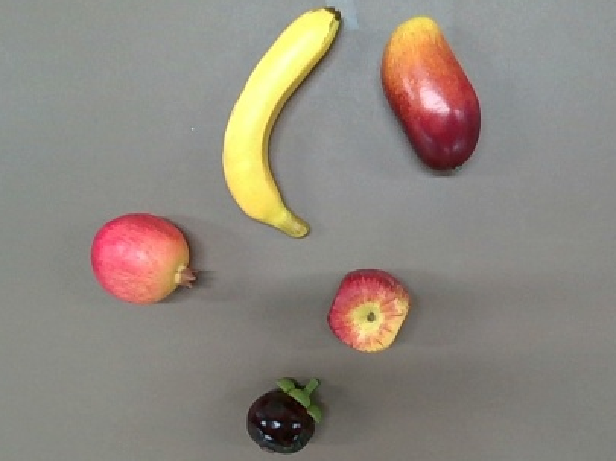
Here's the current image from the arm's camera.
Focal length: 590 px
If I poke the left side of the oblong red-yellow fruit at (431, 92), as seen in the image, does it move closer to the yellow banana? Format: JSON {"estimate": "no"}
Which way should the gripper drift, left or right, to bump into the pinkish-red round fruit at (142, 256)? Format: JSON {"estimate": "left"}
Which way in the image should the yellow banana be dragged so it ends up nearer the oblong red-yellow fruit at (431, 92), left or right? Format: JSON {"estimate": "right"}
If the photo were cut along a vertical line running between the pinkish-red round fruit at (142, 256) and the apple, which piece would hold the pinkish-red round fruit at (142, 256), the right or left one? Format: JSON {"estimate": "left"}
